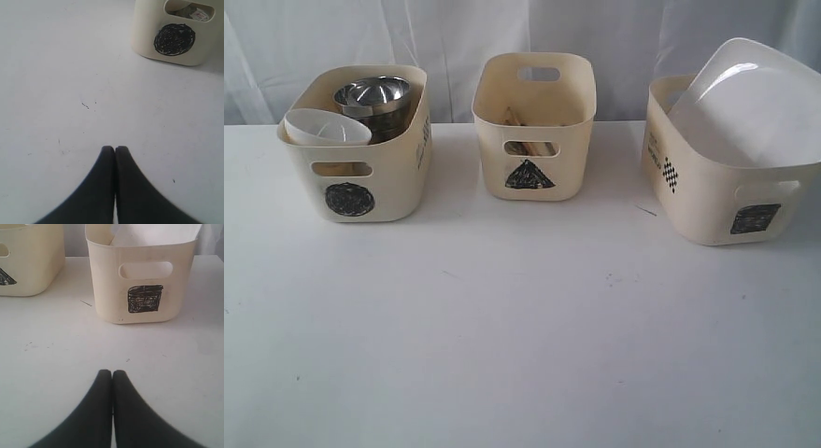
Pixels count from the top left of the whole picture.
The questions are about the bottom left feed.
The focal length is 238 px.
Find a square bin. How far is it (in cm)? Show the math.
Pixel: (143, 298)
Edge pixels: (91, 270), (189, 270)
Span in pixels = 189 - 91 = 98 px
Physical span ~ 15.7 cm
Distance = focal length * physical span / span in pixels = 238 * 15.7 / 98 = 38.1 cm
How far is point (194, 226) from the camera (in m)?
0.374
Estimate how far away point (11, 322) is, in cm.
46.9
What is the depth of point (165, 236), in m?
0.461
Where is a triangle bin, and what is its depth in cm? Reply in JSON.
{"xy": [12, 259], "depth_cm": 47.9}
